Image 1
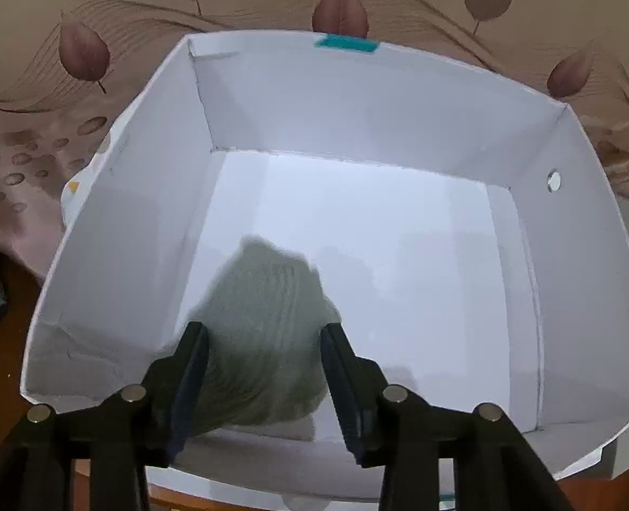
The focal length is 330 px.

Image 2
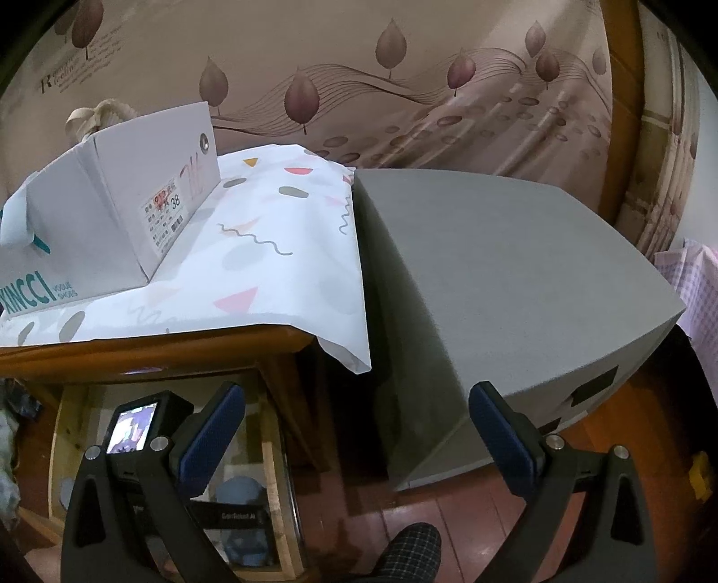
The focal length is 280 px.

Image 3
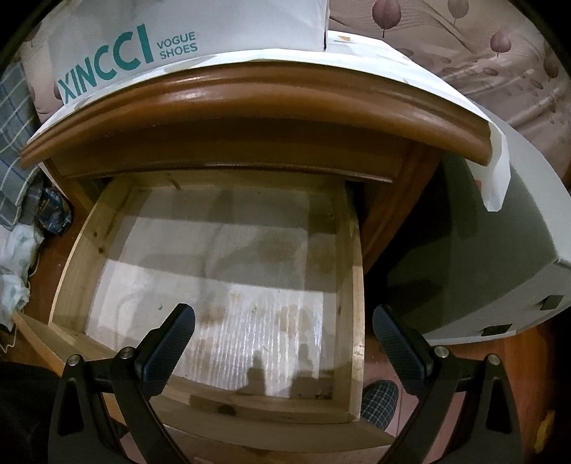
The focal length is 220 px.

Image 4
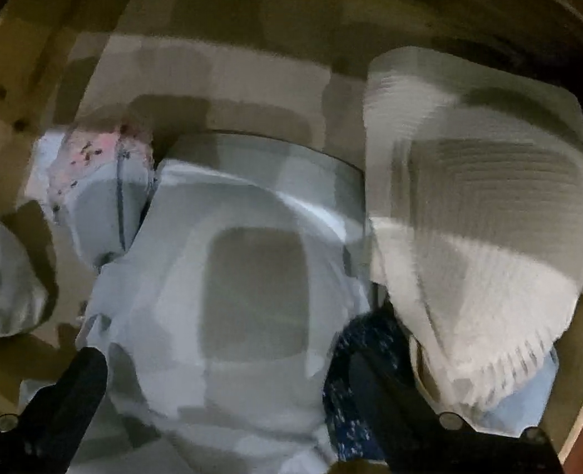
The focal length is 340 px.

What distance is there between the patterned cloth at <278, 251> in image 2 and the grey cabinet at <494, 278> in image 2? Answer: Roughly 6.8in
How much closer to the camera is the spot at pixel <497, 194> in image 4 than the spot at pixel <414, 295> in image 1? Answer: 4.5in
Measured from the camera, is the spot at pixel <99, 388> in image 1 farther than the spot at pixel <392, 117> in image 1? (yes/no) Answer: No
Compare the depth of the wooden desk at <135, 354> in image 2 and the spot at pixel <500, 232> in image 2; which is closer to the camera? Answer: The wooden desk at <135, 354> in image 2
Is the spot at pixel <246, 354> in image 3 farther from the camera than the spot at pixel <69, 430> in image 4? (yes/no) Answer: Yes
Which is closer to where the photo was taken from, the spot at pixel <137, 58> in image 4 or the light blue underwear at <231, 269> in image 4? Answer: The light blue underwear at <231, 269> in image 4
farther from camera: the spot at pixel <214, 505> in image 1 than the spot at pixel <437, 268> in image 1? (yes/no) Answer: No
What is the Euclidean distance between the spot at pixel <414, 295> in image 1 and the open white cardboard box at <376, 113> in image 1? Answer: Roughly 5.3in
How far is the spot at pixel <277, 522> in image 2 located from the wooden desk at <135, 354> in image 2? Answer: Roughly 6.9in
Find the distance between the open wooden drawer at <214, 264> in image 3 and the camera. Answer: Roughly 10.6in
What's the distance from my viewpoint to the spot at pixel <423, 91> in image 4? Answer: Roughly 5.5in
